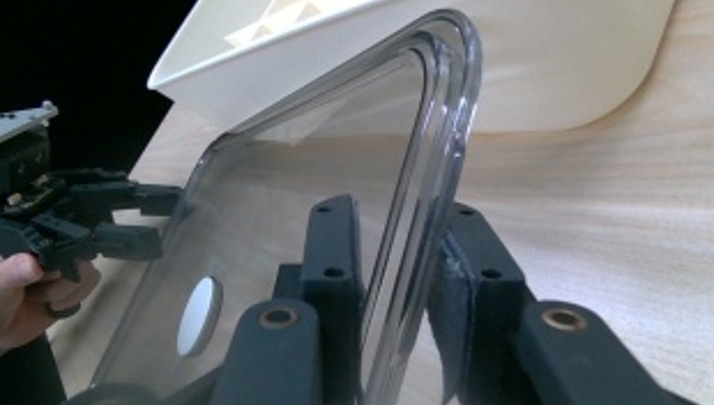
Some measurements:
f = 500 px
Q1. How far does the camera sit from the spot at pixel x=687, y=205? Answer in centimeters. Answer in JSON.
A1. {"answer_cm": 13.0}

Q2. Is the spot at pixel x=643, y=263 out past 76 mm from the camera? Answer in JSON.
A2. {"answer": true}

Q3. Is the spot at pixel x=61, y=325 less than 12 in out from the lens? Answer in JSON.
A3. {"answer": false}

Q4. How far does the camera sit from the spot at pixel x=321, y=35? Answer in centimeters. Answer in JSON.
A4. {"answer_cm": 16.8}

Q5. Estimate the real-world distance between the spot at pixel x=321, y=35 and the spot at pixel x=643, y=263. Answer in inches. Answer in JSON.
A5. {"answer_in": 4.6}

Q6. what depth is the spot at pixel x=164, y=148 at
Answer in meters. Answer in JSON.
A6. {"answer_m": 0.528}

